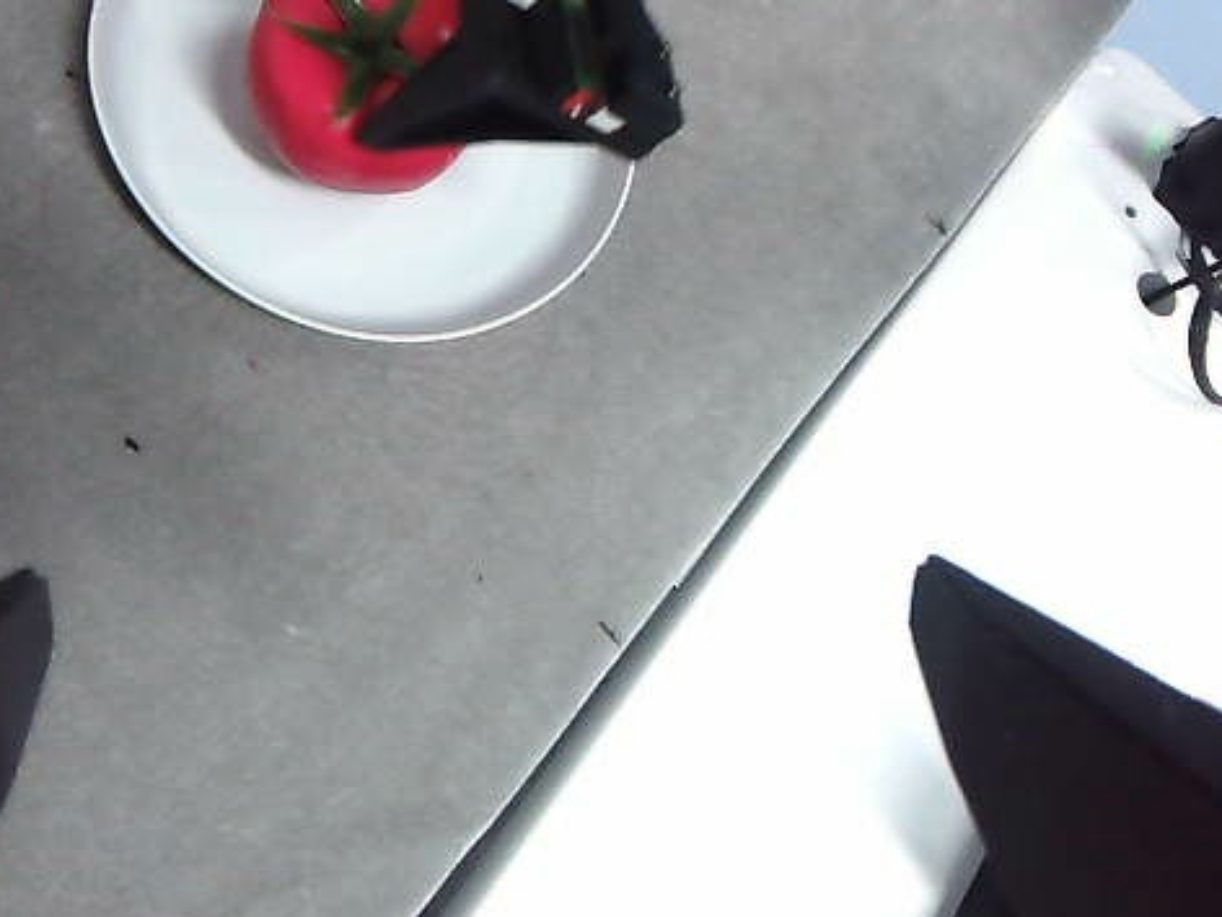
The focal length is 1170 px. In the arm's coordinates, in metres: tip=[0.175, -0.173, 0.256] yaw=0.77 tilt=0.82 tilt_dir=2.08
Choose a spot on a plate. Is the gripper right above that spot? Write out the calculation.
Plate: pixel (493, 244)
Where the gripper would land: (273, 753)
Gap right in the picture ≈ 0.063 m
Gap up in the picture ≈ 0.164 m
Picture right, in the arm's axes = (cos(yaw), sin(yaw)) = (cos(0.77), sin(0.77)) = (0.718, 0.696)
Picture up, in the arm's axes = (-sin(yaw), cos(yaw)) = (-0.696, 0.718)
Move = gap right · picture right + gap up · picture up = 0.063 · (0.718, 0.696) + 0.164 · (-0.696, 0.718) = (-0.069, 0.162) m
New position = tip + move = (0.175, -0.173) + (-0.069, 0.162) = (0.106, -0.011) m
Length of the move = √((-0.069)² + 0.162²) = 0.176 m
Lined up (within 0.02 m)? 0.176 ≥ 0.02, so no
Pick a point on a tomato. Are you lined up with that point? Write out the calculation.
Tomato: pixel (340, 79)
Where the gripper would land: (273, 753)
Gap right in the picture ≈ 0.001 m
Gap up in the picture ≈ 0.183 m
Picture right, in the arm's axes = (cos(yaw), sin(yaw)) = (cos(0.77), sin(0.77)) = (0.718, 0.696)
Picture up, in the arm's axes = (-sin(yaw), cos(yaw)) = (-0.696, 0.718)
Move = gap right · picture right + gap up · picture up = 0.001 · (0.718, 0.696) + 0.183 · (-0.696, 0.718) = (-0.127, 0.132) m
New position = tip + move = (0.175, -0.173) + (-0.127, 0.132) = (0.048, -0.041) m
Length of the move = √((-0.127)² + 0.132²) = 0.183 m
Lined up (within 0.02 m)? 0.183 ≥ 0.02, so no
